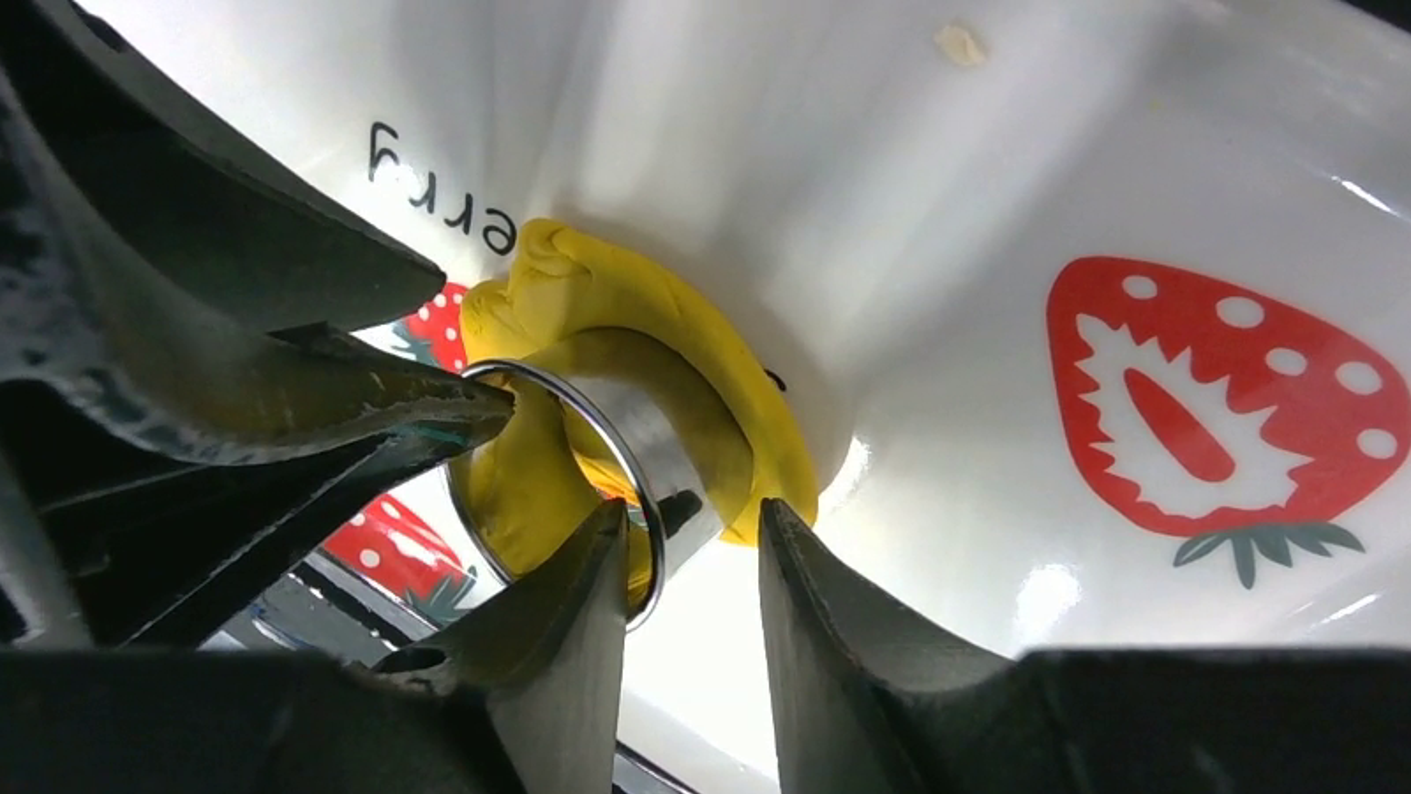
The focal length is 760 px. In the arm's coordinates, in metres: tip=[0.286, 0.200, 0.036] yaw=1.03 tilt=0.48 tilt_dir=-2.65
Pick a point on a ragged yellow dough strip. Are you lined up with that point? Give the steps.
Ragged yellow dough strip: at (582, 286)
Spot straight below the gripper: (695, 514)
Error right in the picture ≈ -0.034 m
Error up in the picture ≈ 0.033 m
Picture right, in the arm's axes = (cos(yaw), sin(yaw)) = (cos(1.03), sin(1.03)) = (0.515, 0.857)
Picture up, in the arm's axes = (-sin(yaw), cos(yaw)) = (-0.857, 0.515)
Move = error right × picture right + error up × picture up = -0.034 × (0.515, 0.857) + 0.033 × (-0.857, 0.515) = (-0.046, -0.012) m
Goal = tip + move = (0.286, 0.200) + (-0.046, -0.012) = (0.240, 0.188) m
Distance to move = √((-0.046)² + (-0.012)²) = 0.048 m
Lined up (within 0.02 m)? 0.048 ≥ 0.02, so no
